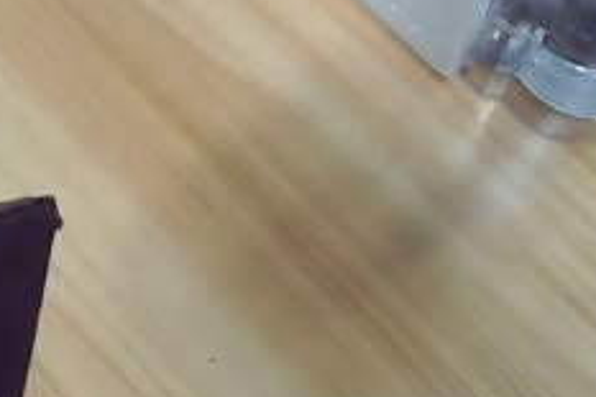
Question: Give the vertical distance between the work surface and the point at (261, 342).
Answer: around 0 mm

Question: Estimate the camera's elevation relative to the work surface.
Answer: around 307 mm

